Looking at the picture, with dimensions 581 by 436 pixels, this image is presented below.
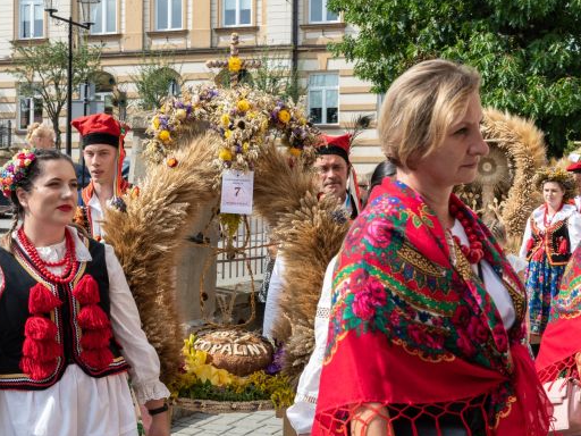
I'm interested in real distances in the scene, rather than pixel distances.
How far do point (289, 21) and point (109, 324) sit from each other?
27774 mm

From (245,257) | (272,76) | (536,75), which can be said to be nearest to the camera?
(245,257)

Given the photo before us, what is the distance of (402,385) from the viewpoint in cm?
216

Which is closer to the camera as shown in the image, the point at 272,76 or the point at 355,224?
the point at 355,224

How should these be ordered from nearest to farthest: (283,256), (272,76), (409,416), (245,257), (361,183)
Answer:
(409,416)
(283,256)
(245,257)
(361,183)
(272,76)

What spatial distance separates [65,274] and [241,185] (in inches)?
49.3

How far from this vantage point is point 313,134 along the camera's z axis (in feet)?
15.1

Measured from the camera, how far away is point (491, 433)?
2.22 m

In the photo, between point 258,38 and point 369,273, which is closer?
point 369,273

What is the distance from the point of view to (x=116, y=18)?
106ft

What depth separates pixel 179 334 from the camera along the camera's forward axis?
4.11 metres

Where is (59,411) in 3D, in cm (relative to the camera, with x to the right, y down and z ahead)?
(-86, 72, 316)

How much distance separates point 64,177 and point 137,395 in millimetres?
962

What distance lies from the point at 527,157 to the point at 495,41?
5.41m

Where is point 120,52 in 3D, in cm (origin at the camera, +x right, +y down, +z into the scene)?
(-636, -619, 3190)

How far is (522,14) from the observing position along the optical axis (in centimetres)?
1500

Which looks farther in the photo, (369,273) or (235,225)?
(235,225)

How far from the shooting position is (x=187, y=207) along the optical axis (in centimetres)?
415

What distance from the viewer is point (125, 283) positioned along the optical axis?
355 centimetres

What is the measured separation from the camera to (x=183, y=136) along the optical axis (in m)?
4.68

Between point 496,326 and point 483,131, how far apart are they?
28.0 feet

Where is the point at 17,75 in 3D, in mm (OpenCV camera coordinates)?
(-10398, -5426, 32352)

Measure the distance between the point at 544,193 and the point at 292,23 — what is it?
21.7 m
